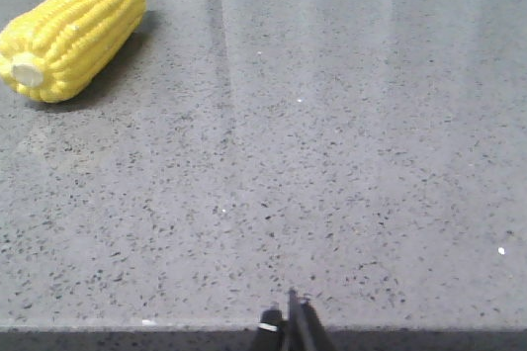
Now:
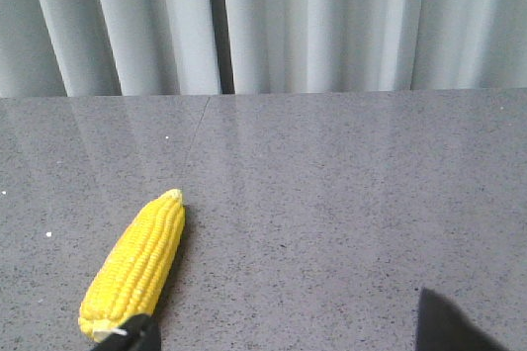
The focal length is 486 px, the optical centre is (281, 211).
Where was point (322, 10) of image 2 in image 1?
out of view
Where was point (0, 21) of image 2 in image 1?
out of view
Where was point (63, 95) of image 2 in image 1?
out of view
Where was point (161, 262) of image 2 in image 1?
[108, 18]
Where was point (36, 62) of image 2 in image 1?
out of view
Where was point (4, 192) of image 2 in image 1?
out of view
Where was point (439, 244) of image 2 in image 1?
[457, 30]
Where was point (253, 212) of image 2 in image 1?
[231, 13]
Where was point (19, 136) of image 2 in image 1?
out of view
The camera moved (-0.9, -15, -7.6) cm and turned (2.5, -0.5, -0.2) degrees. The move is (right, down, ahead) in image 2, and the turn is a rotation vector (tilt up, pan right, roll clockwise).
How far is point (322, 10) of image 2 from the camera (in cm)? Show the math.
Match in image 1: out of view, so can't triangulate
Estimated depth ≈ 67.1 cm
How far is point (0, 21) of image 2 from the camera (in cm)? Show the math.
Match in image 1: out of view, so can't triangulate
Estimated depth ≈ 69.9 cm
